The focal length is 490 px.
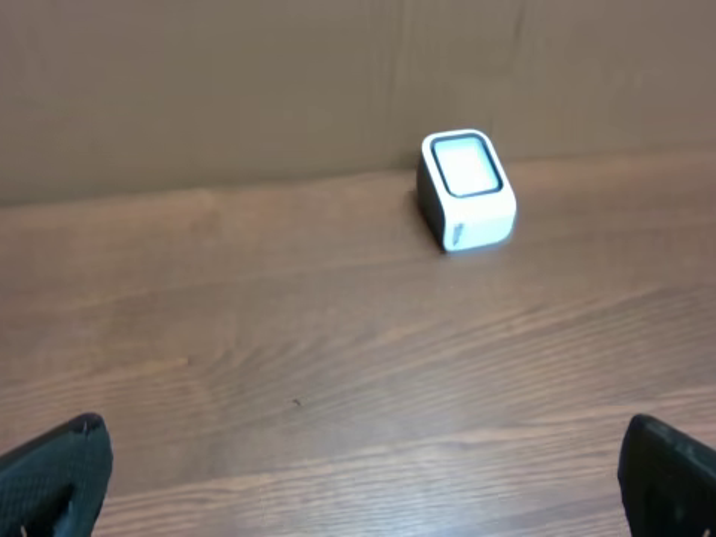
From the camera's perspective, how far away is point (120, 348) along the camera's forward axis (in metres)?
0.471

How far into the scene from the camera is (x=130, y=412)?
428 millimetres

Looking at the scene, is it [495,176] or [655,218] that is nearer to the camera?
[495,176]

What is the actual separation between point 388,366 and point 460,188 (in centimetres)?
21.8

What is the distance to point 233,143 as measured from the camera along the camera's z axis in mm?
614

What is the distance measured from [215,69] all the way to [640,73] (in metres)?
0.547

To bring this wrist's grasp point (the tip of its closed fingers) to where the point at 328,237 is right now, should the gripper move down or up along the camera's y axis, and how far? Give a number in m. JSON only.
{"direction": "up", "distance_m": 0.071}

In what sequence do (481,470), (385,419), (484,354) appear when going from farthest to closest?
(484,354), (385,419), (481,470)

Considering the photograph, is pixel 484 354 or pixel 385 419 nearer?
pixel 385 419

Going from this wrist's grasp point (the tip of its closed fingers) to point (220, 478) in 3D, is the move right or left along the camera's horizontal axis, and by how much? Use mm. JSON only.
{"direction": "left", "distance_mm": 112}

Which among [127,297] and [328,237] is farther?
[328,237]

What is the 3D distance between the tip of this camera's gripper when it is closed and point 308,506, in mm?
329

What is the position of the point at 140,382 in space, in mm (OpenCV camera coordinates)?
(-202, 106, 448)

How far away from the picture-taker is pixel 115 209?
0.603m

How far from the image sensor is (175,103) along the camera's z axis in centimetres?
56.3

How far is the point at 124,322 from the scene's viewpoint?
0.491 m

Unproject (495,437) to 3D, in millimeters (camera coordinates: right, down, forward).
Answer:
(122, 150, 427)

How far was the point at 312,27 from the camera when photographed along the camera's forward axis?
527mm

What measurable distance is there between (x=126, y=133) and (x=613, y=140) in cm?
67.4

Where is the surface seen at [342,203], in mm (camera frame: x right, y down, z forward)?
(-20, -84, 627)

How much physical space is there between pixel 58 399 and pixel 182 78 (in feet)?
1.171

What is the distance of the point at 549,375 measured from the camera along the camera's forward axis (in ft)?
1.549

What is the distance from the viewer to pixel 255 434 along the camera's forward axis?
0.420 metres

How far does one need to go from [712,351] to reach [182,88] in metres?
0.640

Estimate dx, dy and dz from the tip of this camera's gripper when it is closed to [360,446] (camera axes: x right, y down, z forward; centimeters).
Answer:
(0.3, 12.0, 32.1)

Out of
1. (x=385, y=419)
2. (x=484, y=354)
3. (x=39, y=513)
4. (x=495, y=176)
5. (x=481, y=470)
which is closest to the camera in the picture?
(x=39, y=513)

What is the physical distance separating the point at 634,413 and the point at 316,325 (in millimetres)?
314
